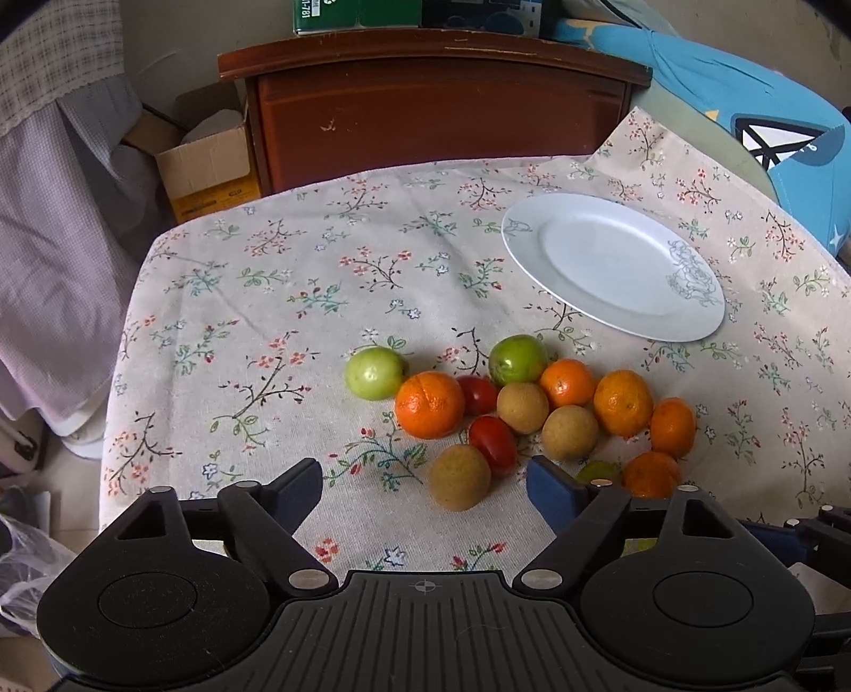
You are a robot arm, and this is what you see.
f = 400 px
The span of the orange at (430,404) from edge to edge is 3.3 cm.
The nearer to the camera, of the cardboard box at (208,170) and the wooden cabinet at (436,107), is the wooden cabinet.
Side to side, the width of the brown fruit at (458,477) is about 2.8 cm.
